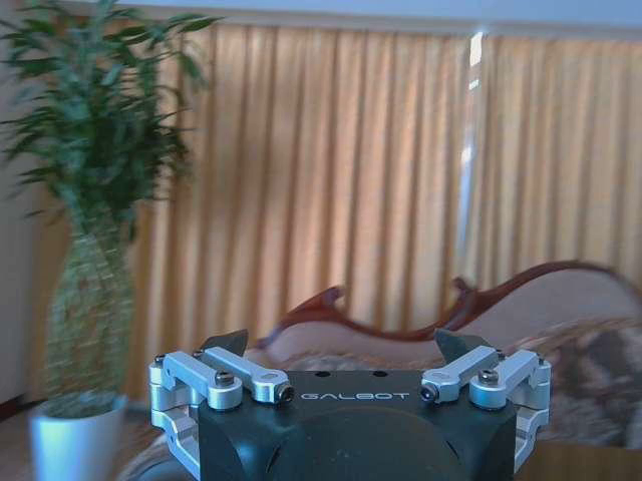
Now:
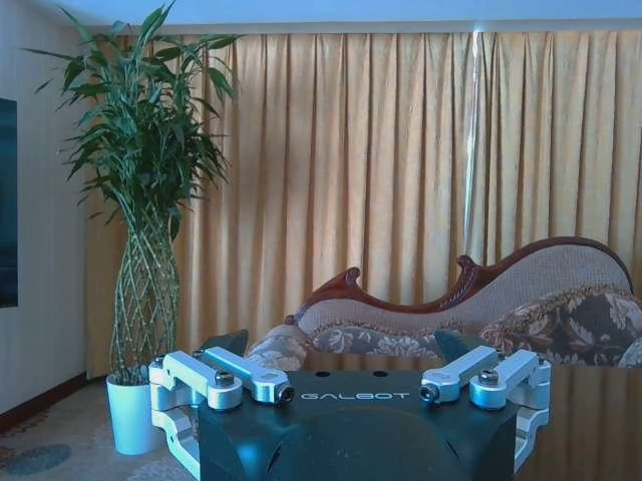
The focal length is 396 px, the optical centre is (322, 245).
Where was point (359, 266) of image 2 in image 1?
[343, 284]
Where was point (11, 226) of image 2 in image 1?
out of view
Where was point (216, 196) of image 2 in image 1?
[185, 200]
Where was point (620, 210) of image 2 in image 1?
[625, 234]
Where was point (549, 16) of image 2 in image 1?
[557, 20]
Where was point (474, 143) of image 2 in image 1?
[472, 155]
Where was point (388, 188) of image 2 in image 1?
[377, 199]
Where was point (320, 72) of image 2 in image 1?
[308, 69]
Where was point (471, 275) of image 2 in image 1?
[467, 300]
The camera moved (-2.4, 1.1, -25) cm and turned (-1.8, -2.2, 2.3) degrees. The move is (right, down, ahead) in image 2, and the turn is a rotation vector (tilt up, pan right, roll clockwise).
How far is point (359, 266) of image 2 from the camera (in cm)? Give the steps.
Same point in image 1: (343, 284)
Lens distortion: small
Corrected for the turn = (343, 284) rotated by (1.8, 2.2, -2.3) degrees = (360, 270)
Disparity in y = 270 - 266 = 4 px, too small to triangulate
Estimated depth ≈ 248.8 cm
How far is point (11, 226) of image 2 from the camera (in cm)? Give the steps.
Same point in image 1: out of view, so can't triangulate
Estimated depth ≈ 177.8 cm
